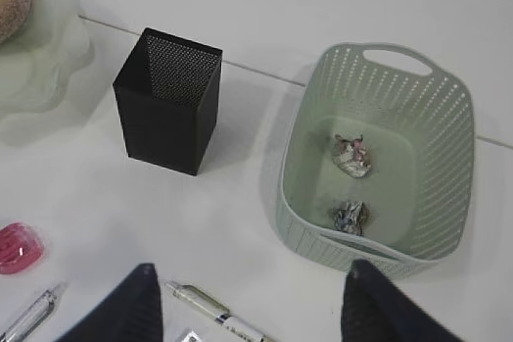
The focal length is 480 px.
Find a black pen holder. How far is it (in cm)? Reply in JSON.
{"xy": [167, 80], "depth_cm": 47.4}
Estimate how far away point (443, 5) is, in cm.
65.2
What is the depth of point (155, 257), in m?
0.428
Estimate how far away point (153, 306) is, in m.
0.106
